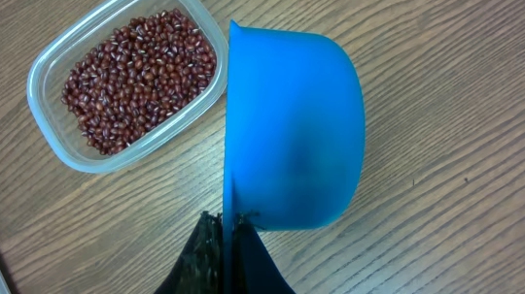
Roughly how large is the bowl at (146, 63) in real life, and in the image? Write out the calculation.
Real span ≈ 16.1 cm
Endpoints: (44, 137), (211, 16)
Span in the image = √((211 - 44)² + (137 - 16)²) = 206 px
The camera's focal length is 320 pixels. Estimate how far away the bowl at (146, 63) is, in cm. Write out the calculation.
Distance = focal length × real span / span in the image = 320 × 16.1 / 206 = 25.0 cm
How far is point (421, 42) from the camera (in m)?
0.287
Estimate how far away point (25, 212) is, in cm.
32.4
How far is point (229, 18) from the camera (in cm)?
31.2
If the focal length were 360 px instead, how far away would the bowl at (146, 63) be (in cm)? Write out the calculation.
Distance = focal length × real span / span in the image = 360 × 16.1 / 206 = 28.1 cm
